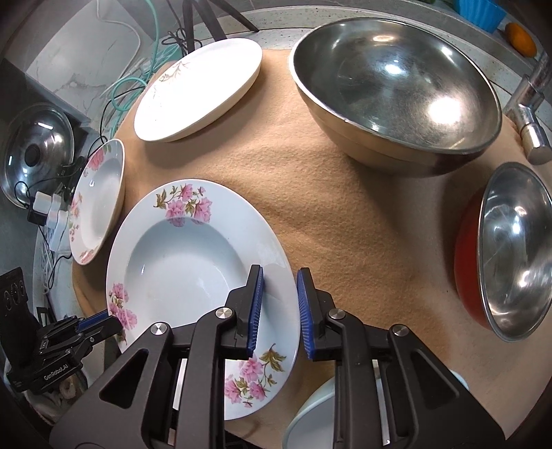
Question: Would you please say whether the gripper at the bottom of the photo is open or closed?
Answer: It is slightly open, with a narrow gap between its two fingers.

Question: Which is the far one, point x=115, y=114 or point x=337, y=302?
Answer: point x=115, y=114

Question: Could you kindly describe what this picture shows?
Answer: It shows a view from above of black gripper fingers over a brown surface with white plates, some decorated with pink flowers, and shiny metal bowls, with cables and a second black device at the left.

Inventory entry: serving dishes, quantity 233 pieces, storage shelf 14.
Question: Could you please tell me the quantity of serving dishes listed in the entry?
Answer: 233 pieces

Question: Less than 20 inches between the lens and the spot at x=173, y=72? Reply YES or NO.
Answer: YES

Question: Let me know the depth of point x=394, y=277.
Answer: about 4.5 inches

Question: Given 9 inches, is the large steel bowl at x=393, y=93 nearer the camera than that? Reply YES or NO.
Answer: YES

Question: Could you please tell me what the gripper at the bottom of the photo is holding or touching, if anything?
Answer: Its fingertips are at the rim of a white plate with pink flowers, though it isn't clear whether they are gripping it.

